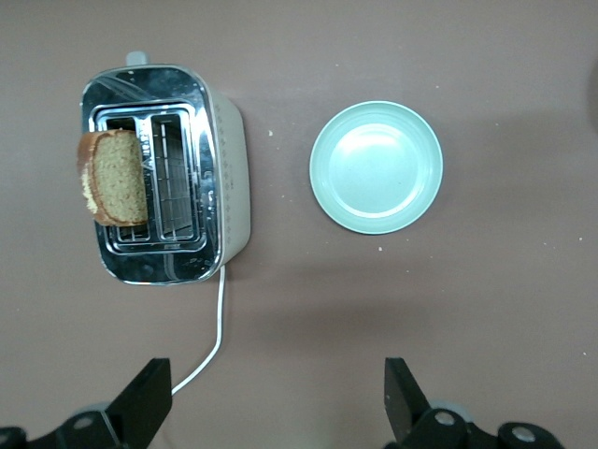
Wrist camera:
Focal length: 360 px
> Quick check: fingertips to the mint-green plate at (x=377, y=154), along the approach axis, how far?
40.8 cm
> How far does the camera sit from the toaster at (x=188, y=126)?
39.5 cm
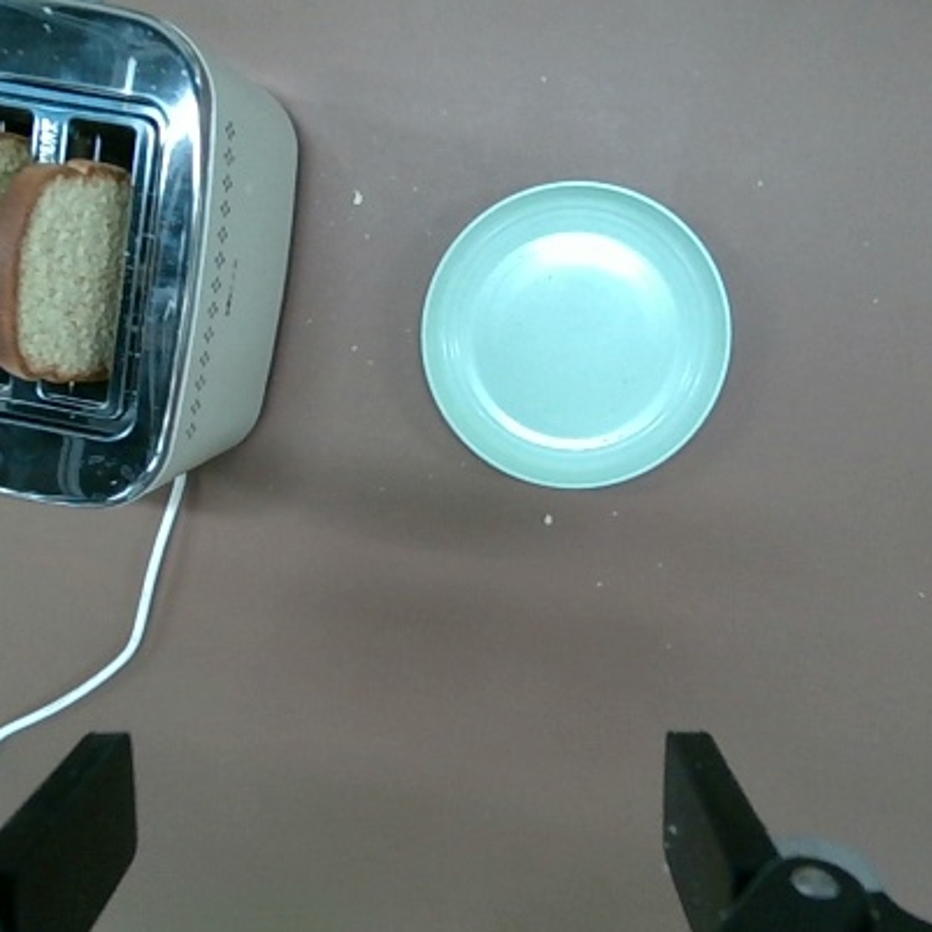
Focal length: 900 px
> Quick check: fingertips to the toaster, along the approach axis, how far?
27.9 cm
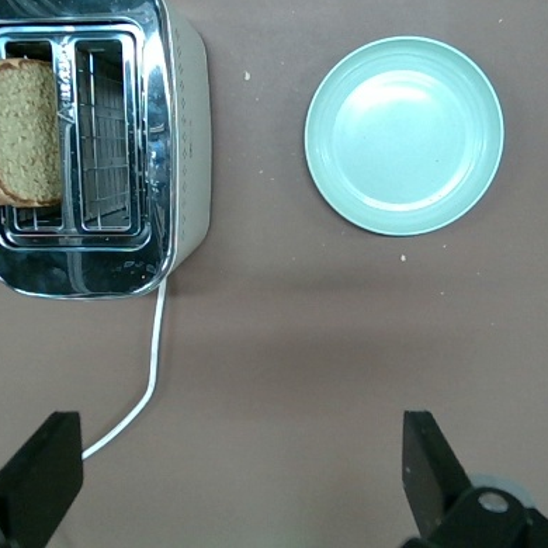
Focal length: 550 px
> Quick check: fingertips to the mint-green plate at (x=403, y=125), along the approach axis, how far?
40.9 cm
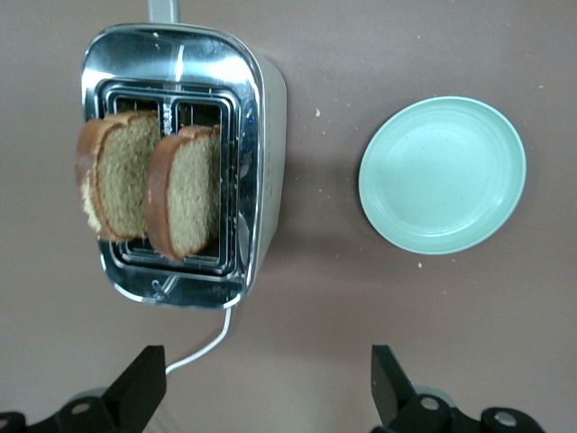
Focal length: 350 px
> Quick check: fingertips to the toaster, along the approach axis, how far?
11.6 cm
